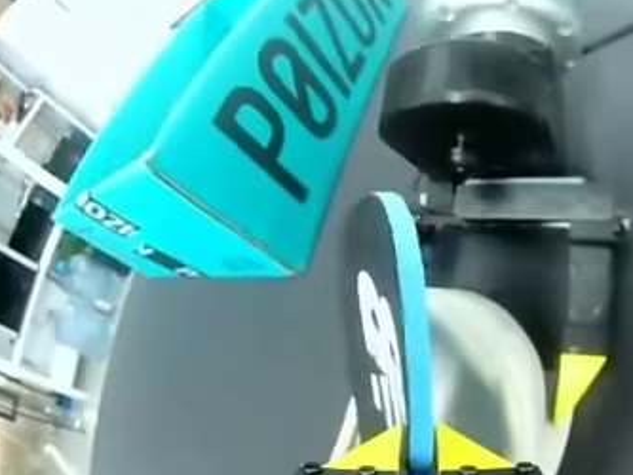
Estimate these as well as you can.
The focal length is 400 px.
- the spot at pixel x=286, y=35 or the spot at pixel x=88, y=139 in front: The spot at pixel x=286, y=35
- farther from camera (the spot at pixel x=118, y=61 vs the spot at pixel x=291, y=392): The spot at pixel x=118, y=61
- 3D dist the spot at pixel x=149, y=314 to the spot at pixel x=227, y=227: 258mm
- the spot at pixel x=227, y=227 distance to camera: 272mm
- the spot at pixel x=88, y=139 → the spot at pixel x=626, y=52 length: 2860mm
- viewer distance to the spot at pixel x=626, y=52: 243mm
